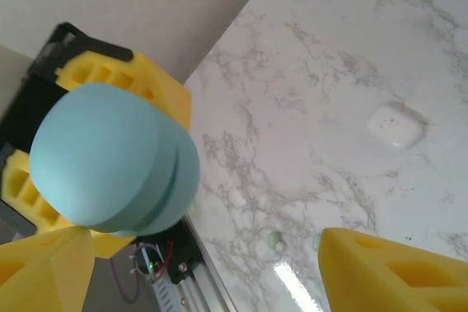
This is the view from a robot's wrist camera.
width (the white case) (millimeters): 60
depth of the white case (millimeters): 382
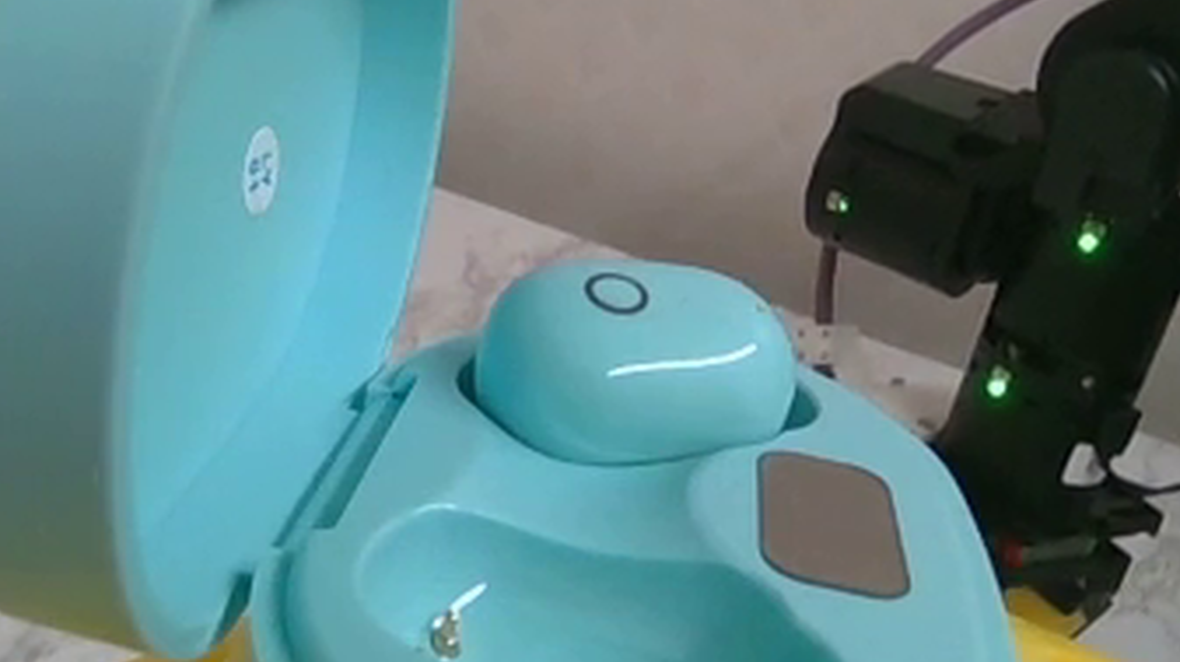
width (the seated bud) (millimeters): 22
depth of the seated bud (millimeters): 91
